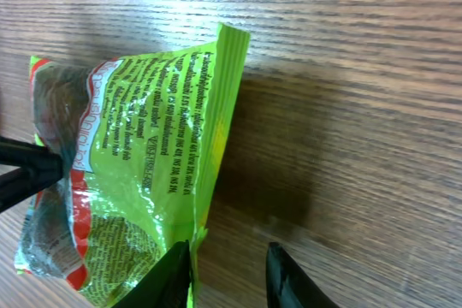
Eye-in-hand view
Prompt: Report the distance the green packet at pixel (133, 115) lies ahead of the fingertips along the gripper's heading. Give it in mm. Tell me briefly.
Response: Around 21 mm to go.

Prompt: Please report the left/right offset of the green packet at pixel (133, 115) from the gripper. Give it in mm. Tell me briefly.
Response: I'd say 32 mm to the left.

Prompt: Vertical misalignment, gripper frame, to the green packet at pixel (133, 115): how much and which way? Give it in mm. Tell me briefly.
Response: Just 43 mm up.

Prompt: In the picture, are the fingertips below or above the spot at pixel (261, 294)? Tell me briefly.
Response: The fingertips appear above the spot at pixel (261, 294) in the picture.

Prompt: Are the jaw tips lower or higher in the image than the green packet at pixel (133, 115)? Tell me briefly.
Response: The jaw tips are lower in the image.

